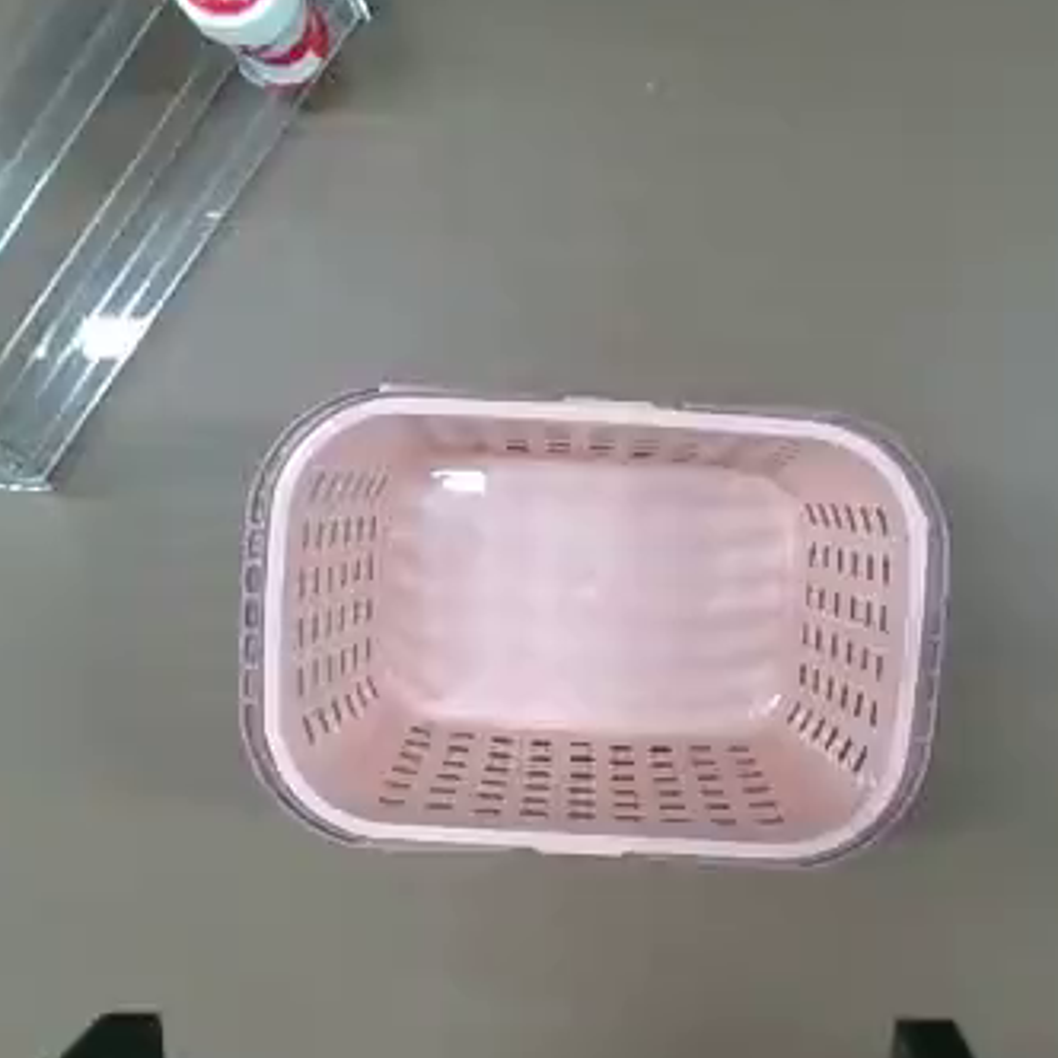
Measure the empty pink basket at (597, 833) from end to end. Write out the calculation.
Actual span: about 30.0 cm
Endpoints: (243, 610), (940, 644)
Span in the image = sqrt((940 - 243)^2 + (644 - 610)^2) = 698 px
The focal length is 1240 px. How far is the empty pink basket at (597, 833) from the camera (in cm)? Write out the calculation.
Depth = focal length * actual span / span in the image = 1240 * 30.0 / 698 = 53.3 cm
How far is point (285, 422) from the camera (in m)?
0.691
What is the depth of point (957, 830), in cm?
72.8
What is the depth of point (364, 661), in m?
0.674
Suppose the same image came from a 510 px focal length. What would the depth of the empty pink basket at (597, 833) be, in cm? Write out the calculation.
Depth = focal length * actual span / span in the image = 510 * 30.0 / 698 = 21.9 cm
